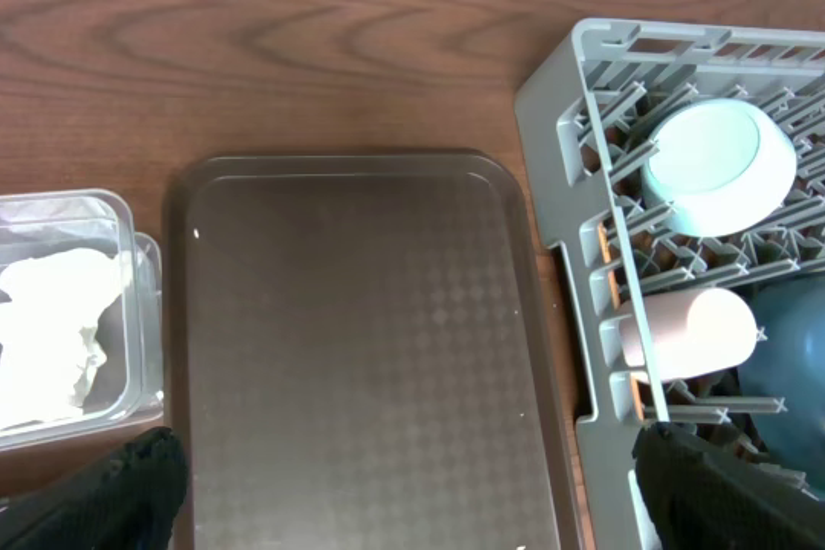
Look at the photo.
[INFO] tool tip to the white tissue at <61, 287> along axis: 21.9 cm
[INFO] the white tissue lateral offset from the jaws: 23.0 cm to the left
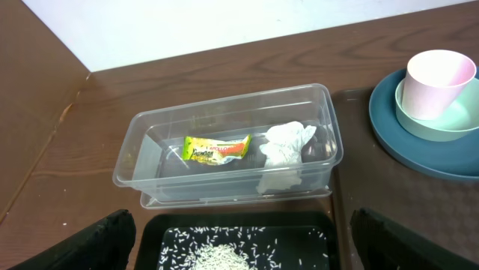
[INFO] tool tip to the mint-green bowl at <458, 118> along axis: 26.9 cm
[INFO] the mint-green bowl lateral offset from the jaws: 32.9 cm to the right
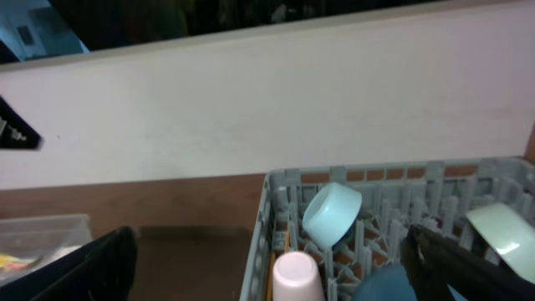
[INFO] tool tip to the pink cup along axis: 16.8 cm
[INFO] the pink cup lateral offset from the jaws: 3.8 cm to the right
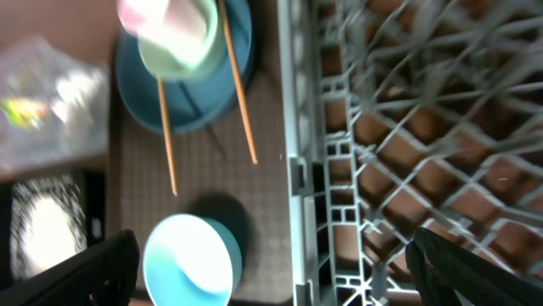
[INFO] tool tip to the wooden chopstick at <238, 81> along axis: 22.1 cm
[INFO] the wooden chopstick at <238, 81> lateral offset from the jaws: 3.3 cm to the left
